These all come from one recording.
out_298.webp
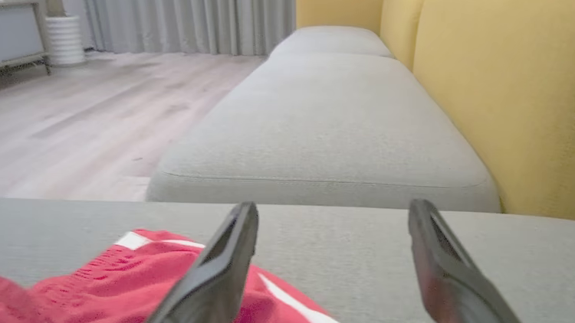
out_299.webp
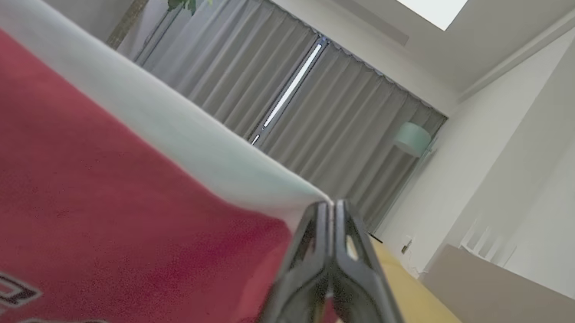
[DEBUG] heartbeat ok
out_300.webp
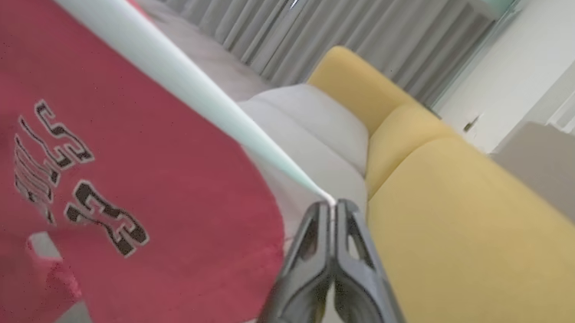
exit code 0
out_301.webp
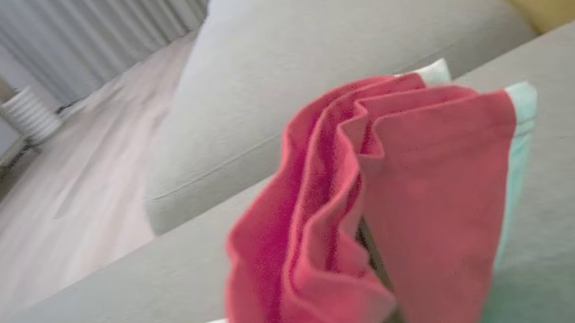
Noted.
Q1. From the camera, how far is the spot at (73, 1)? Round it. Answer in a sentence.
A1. Seen from the camera, the spot at (73, 1) lies at a depth of 3.3 metres.

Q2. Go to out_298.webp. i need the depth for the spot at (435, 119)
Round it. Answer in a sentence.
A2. The estimated depth of the spot at (435, 119) from the camera is 0.8 metres.

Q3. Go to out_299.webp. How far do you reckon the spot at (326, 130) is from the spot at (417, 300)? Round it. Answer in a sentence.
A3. A straight line from the spot at (326, 130) to the spot at (417, 300) would be 2.8 metres long.

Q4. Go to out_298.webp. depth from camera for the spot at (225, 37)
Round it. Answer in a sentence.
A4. The photo places the spot at (225, 37) at a depth of 3.6 metres.

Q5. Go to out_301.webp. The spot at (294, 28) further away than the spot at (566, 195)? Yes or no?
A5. Yes

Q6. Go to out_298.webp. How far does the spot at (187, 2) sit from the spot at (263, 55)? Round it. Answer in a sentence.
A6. The estimated distance from the spot at (187, 2) to the spot at (263, 55) is 0.8 metres.

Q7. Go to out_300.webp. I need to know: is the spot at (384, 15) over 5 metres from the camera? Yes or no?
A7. No

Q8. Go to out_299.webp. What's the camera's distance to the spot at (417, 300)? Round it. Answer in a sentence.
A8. From where the picture was taken, the spot at (417, 300) is about 1.0 metres away.

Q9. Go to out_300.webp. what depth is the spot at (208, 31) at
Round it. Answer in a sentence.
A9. The depth at the spot at (208, 31) is 3.5 metres.

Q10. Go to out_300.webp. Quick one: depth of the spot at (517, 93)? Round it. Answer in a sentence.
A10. The spot at (517, 93) sits 1.6 metres from the camera.

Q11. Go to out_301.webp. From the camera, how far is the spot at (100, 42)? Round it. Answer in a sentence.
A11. The depth at the spot at (100, 42) is 3.4 metres.

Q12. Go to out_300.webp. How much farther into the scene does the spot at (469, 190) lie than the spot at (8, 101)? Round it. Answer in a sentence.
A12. The additional distance from the camera to the spot at (469, 190), beyond the spot at (8, 101), is 0.6 metres.

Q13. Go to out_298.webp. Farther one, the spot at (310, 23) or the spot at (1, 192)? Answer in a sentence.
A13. Between the spot at (310, 23) and the spot at (1, 192), the greater distance from the camera belongs to the spot at (310, 23).

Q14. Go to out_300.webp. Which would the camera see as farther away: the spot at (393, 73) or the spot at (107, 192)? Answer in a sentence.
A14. Out of the spot at (393, 73) and the spot at (107, 192), the one further from the camera is the spot at (393, 73).

